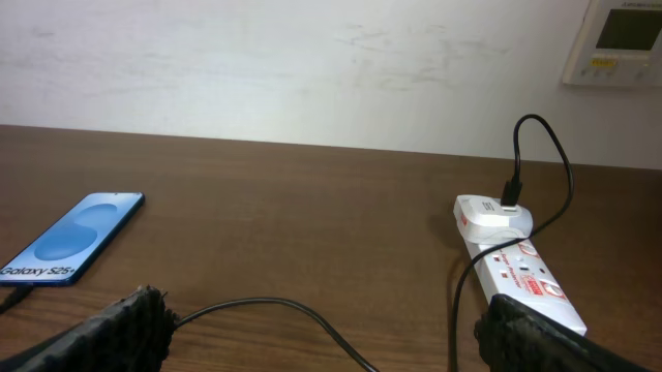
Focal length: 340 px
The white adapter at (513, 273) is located 28 cm from the end effector's fingertips.
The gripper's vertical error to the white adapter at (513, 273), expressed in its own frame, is 14 cm down.
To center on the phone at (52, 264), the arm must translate left.
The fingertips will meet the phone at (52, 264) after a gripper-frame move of 27 cm left, 13 cm down and 19 cm forward.
